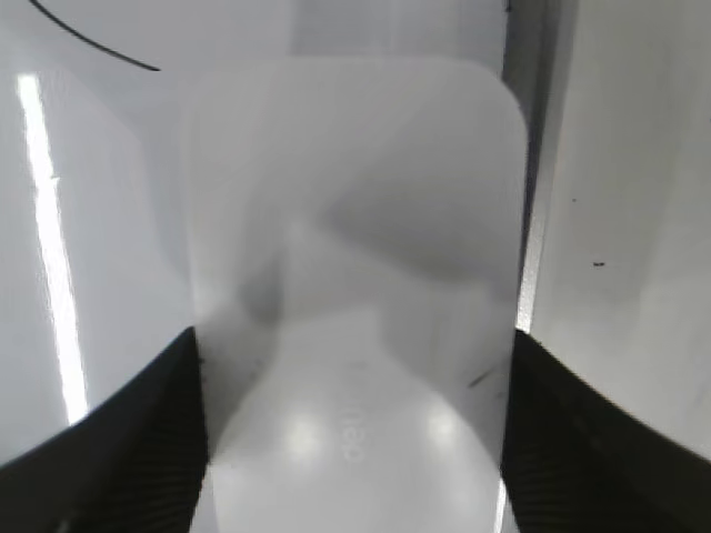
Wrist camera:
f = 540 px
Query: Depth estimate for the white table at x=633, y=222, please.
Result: approximately 170 mm
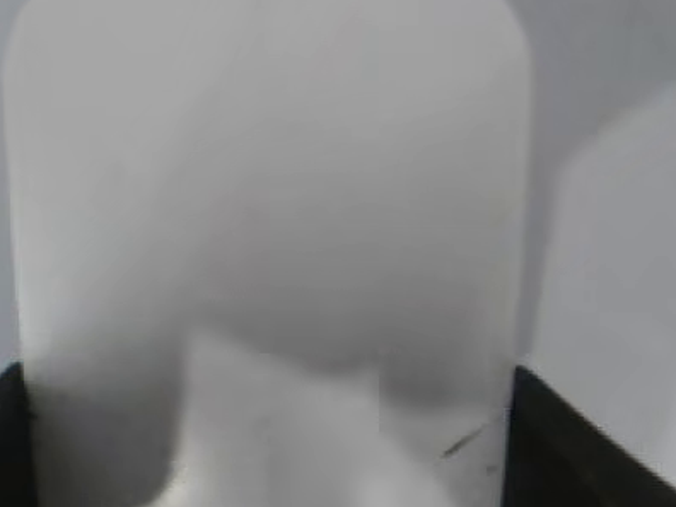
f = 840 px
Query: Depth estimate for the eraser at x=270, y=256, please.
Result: approximately 100 mm
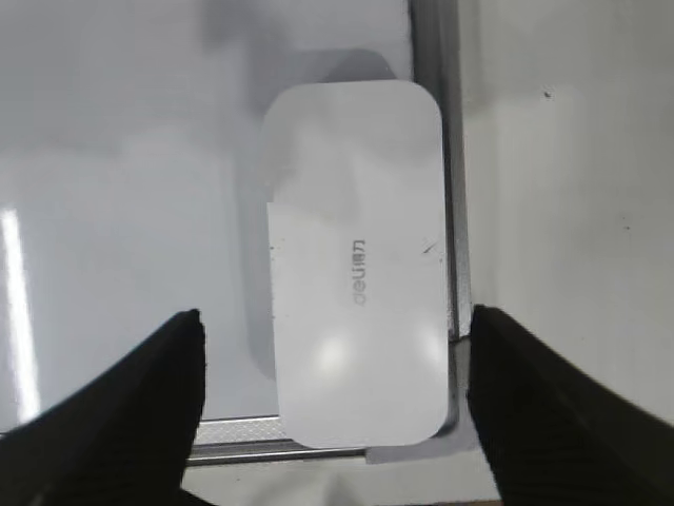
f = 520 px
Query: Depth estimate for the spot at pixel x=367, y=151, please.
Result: approximately 177 mm
